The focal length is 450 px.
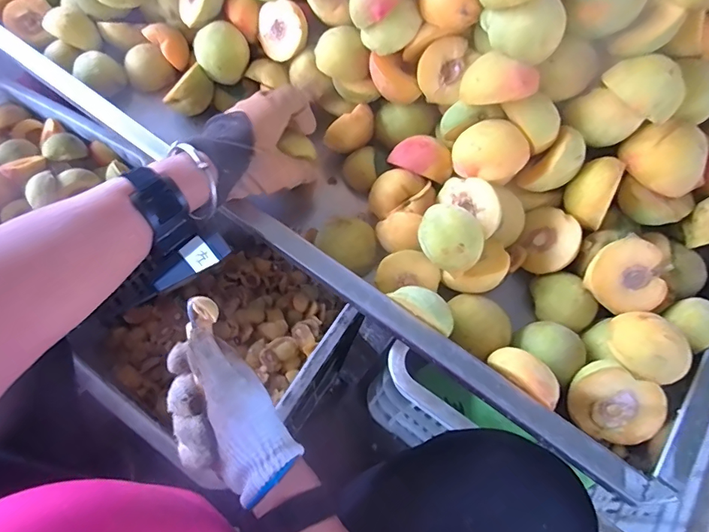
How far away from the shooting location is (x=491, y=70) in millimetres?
406

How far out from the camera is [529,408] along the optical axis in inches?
14.11

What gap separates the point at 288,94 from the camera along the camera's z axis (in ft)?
1.396

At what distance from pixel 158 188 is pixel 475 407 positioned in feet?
1.496

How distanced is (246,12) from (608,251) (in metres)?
0.429

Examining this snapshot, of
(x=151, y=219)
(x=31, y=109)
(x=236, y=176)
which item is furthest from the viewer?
(x=31, y=109)

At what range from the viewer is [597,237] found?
1.438ft

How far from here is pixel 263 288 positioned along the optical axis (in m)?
0.774

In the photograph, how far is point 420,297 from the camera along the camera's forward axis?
0.380 m

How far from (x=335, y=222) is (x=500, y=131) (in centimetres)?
16.7

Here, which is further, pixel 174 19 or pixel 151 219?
pixel 174 19

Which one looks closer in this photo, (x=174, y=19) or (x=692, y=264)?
(x=692, y=264)

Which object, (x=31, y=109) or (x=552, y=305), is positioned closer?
(x=552, y=305)

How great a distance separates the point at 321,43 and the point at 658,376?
427 mm

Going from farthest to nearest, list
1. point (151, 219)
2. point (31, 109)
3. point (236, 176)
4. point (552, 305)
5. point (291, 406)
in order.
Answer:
point (31, 109), point (291, 406), point (552, 305), point (236, 176), point (151, 219)

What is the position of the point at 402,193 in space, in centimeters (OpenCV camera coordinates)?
(4.5, -6.9, 44.0)

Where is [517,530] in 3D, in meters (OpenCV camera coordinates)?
(0.132, 0.217, 0.388)

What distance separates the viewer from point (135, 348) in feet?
2.382

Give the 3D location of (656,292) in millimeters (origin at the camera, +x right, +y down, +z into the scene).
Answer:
(254, 23, 413)

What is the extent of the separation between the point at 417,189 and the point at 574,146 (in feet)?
0.471

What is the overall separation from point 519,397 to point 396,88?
30.6 cm

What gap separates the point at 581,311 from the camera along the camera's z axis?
42.9 cm

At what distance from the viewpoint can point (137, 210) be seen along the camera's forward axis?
0.321m
